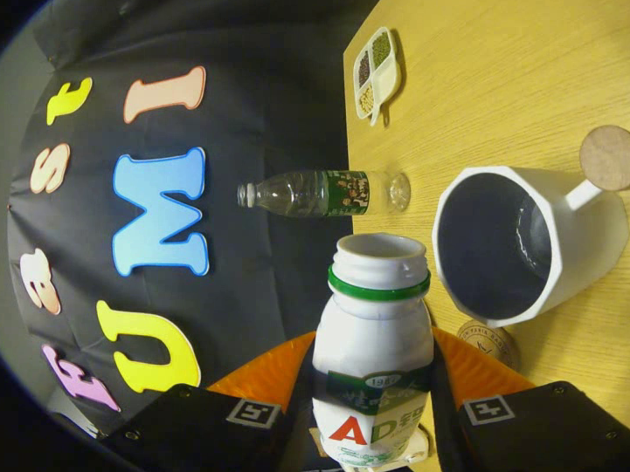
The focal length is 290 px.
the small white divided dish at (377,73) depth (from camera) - 16.6 in.
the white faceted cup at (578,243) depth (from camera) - 3.1 in.
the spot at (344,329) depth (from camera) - 4.1 in.
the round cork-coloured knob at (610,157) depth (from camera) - 1.9 in.
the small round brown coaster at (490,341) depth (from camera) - 8.6 in.
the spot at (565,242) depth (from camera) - 3.0 in.
